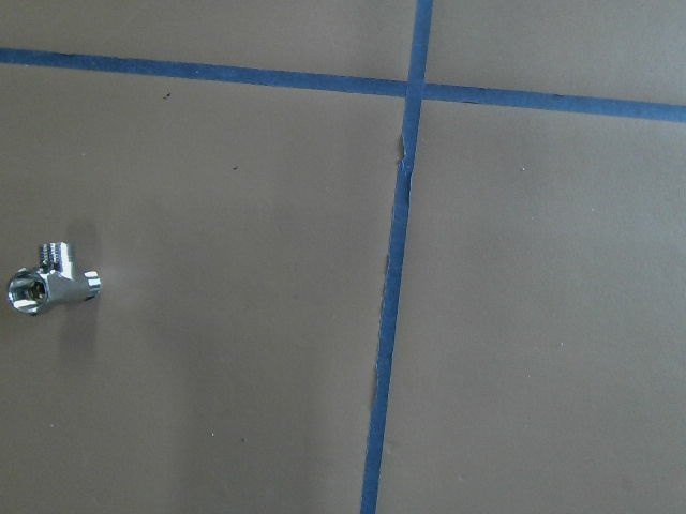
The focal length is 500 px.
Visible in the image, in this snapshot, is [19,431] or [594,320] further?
[19,431]

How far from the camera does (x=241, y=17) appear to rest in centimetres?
32.1

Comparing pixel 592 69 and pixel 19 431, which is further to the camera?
pixel 19 431

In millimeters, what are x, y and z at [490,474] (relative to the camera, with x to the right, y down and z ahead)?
(94, 141, 318)

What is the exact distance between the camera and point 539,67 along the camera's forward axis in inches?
12.27

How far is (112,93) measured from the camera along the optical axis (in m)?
0.33

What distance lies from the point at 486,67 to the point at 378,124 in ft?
0.25

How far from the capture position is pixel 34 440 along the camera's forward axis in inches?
13.13

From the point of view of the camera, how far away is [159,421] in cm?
32.9

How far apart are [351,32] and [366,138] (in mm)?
68

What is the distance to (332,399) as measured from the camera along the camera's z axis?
0.32 metres

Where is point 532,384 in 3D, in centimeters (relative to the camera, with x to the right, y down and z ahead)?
(12.0, 8.3, 31.6)

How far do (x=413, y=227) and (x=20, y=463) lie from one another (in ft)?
1.01

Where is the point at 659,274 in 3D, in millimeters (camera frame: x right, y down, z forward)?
(198, 12, 310)

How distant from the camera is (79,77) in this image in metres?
0.33

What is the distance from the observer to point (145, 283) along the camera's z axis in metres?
0.33

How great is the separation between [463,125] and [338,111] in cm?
8.0

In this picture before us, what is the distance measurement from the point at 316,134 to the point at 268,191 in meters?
0.05

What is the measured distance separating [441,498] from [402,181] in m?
0.21

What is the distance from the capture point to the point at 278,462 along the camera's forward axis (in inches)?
12.80
